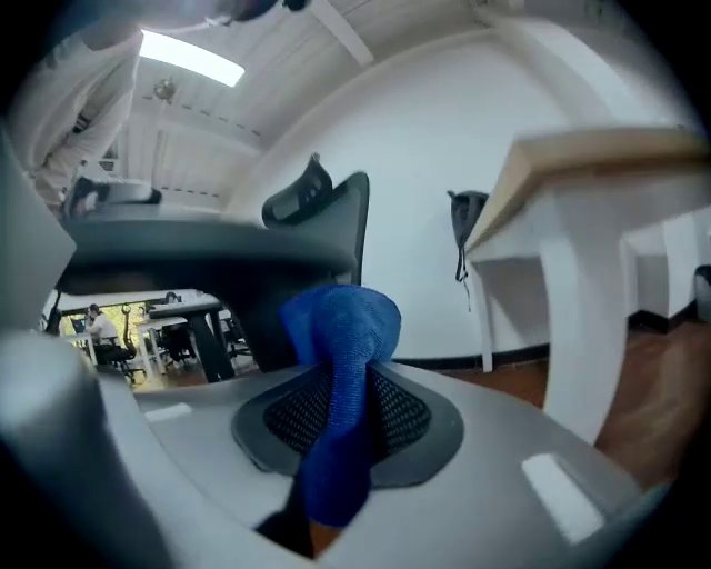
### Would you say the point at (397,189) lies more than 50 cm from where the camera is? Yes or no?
yes

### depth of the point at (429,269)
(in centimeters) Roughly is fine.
~90 cm

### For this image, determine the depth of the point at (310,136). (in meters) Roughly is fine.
~1.25 m

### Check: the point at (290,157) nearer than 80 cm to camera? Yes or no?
no

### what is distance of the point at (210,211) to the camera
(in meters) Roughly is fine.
~2.11 m

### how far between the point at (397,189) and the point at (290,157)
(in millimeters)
~1232 mm

